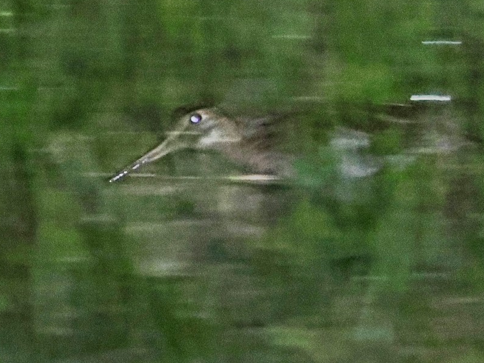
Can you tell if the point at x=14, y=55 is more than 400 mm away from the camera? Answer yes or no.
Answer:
yes
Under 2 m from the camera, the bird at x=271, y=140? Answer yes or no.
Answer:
yes
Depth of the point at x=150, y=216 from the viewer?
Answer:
Estimated at 110.3 cm.
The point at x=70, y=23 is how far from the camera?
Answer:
That's 109.8 cm.
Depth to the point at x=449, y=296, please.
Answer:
The depth is 109.8 cm.
